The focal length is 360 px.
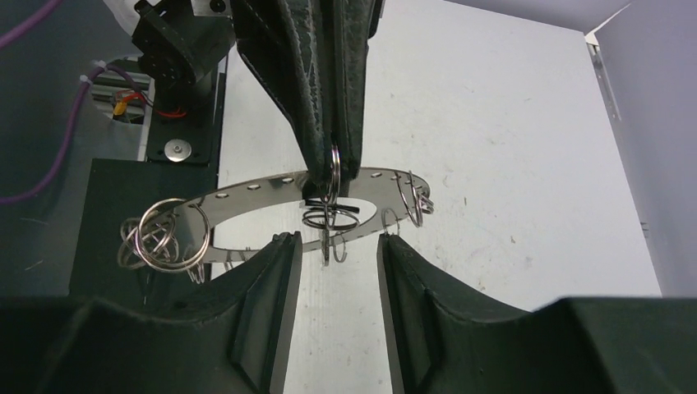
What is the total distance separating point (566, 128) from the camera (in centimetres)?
64.6

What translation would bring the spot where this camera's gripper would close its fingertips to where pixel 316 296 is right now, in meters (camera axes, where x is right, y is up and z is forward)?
(-0.031, -0.100, 0.272)

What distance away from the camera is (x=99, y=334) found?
0.033 meters

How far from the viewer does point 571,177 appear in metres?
0.610

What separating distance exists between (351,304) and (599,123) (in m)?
0.606

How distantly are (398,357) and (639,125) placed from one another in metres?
0.820

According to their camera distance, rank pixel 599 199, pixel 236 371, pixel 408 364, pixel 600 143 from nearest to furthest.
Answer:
pixel 236 371 < pixel 408 364 < pixel 599 199 < pixel 600 143

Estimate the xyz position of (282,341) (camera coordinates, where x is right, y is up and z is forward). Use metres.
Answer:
(-0.020, -0.045, 0.112)

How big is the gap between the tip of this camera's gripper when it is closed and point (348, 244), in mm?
308

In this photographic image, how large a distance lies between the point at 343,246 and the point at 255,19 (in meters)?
0.346

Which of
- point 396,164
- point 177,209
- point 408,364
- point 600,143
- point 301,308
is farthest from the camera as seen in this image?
point 600,143

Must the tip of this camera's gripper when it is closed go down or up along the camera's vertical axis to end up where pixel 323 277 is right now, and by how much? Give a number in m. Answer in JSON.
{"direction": "down", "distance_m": 0.080}

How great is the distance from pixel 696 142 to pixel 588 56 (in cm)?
26.1

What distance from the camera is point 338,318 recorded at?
0.421 meters

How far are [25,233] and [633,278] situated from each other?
834 mm

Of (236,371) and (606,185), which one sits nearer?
(236,371)

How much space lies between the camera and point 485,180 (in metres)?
0.552

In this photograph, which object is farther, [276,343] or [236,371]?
[276,343]

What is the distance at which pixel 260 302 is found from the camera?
0.275ft

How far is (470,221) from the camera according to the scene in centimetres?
52.0

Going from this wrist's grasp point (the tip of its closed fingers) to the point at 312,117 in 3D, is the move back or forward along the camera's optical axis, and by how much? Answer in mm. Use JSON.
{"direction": "back", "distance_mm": 50}

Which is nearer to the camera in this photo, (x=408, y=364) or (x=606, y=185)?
(x=408, y=364)

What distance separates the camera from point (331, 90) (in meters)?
0.100

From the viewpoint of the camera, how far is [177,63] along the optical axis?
0.335m

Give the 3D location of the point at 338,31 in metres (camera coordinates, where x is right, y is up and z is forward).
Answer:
(-0.002, 0.045, 0.097)

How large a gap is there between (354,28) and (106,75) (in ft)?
1.475

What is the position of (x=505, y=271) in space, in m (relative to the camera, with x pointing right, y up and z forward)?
(0.230, -0.108, 0.511)
